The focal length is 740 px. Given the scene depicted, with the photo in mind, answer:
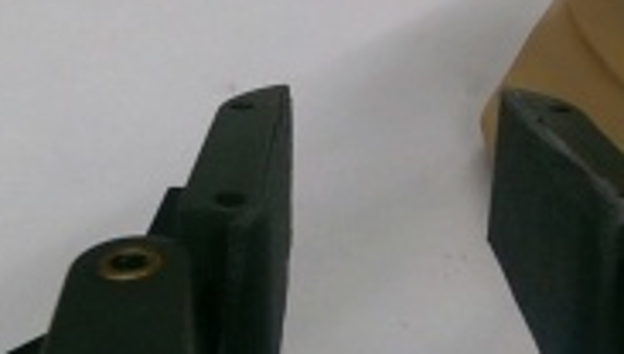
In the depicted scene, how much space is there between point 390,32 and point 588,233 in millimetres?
130

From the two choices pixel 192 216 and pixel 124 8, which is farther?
pixel 124 8

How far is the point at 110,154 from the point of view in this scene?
0.613ft

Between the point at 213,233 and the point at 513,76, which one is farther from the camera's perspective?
the point at 513,76

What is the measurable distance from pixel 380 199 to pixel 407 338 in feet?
0.11

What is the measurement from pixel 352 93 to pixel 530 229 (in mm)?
101

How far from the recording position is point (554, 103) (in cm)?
11.0

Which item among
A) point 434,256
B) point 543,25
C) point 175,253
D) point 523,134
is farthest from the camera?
point 434,256

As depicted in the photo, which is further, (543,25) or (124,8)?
(124,8)

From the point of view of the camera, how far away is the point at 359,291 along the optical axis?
0.17 m

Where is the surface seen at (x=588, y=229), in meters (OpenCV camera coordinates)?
(0.031, 0.006, 0.082)

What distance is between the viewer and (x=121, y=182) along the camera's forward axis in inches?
7.23

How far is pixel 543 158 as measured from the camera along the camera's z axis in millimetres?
94

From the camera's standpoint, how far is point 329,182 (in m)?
0.18

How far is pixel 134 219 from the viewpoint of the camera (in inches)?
7.04

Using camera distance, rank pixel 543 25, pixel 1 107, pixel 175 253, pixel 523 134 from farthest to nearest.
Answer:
pixel 1 107
pixel 543 25
pixel 523 134
pixel 175 253

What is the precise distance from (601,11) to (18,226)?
0.448 feet

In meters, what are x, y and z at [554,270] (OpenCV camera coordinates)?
(0.030, 0.012, 0.091)

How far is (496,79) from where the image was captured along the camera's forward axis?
19.6 cm

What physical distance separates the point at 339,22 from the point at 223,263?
0.14m

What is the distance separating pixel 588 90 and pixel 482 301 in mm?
58

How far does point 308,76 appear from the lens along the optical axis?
0.646ft

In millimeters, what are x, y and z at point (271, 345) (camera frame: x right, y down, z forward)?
(-4, 19, 84)
